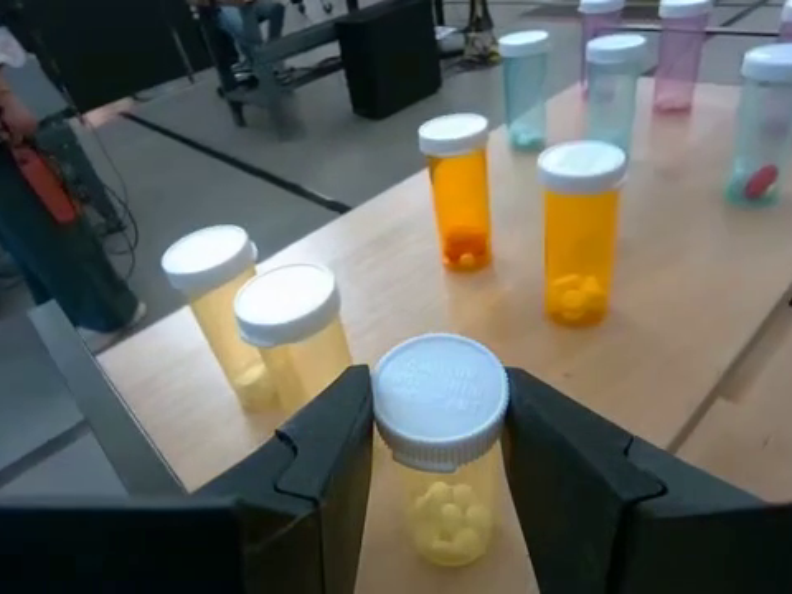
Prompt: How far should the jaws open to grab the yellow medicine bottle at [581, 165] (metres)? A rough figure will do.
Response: 0.02 metres or so.

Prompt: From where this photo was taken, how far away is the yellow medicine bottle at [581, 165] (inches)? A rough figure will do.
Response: I'd estimate 6 inches.

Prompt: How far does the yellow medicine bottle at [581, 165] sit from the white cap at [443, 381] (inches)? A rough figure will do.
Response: About 4 inches, straight-line.

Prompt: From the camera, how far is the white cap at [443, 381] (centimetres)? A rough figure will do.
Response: Estimated at 10 centimetres.

